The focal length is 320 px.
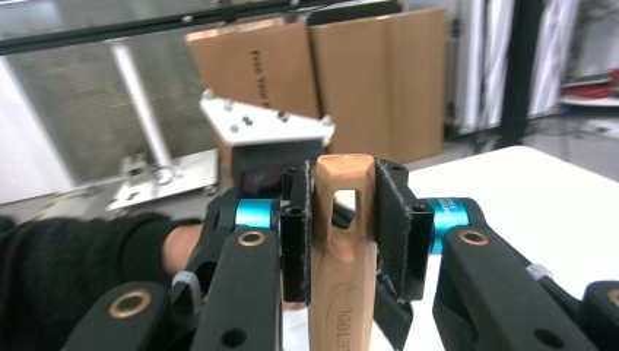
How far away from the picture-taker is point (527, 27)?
1158mm

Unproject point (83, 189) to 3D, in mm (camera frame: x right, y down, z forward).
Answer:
(-1722, 110, 2408)

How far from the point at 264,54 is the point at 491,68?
3.553 ft

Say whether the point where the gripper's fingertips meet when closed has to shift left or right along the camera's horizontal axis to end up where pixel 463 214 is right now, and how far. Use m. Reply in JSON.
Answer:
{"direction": "right", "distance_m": 0.030}

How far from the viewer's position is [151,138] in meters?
2.07

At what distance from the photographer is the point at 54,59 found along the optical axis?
6.690 ft

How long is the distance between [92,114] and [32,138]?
17.44 inches

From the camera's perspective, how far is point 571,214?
1.465ft

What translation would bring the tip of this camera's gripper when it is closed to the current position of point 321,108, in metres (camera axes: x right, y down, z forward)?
(0.065, -0.395, 1.762)

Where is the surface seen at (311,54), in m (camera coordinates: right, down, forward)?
(0.013, -0.670, 1.770)

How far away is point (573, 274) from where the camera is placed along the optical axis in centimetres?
35.8

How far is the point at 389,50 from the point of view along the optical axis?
1.75 m

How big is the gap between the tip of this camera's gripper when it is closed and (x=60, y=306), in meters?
0.33

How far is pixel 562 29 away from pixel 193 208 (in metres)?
2.62

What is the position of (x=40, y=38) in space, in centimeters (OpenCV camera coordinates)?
(-77.4, -39.1, 90.7)

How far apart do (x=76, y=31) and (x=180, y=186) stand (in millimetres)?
1236

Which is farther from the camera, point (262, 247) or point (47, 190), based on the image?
point (47, 190)

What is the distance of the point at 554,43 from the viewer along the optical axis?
6.894 feet

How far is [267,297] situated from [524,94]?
1.53 metres

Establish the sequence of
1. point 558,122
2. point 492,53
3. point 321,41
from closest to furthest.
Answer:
point 492,53, point 321,41, point 558,122

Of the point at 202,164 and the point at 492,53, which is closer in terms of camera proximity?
the point at 492,53

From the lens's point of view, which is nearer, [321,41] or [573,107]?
[321,41]

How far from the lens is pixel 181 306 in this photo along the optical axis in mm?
62

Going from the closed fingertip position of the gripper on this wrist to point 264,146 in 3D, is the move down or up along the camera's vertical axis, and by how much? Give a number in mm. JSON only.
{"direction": "up", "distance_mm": 23}

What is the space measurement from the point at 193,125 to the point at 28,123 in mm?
1072

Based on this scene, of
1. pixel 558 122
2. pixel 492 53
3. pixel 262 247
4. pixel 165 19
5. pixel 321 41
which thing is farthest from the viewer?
pixel 558 122

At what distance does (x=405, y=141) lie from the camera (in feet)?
6.57
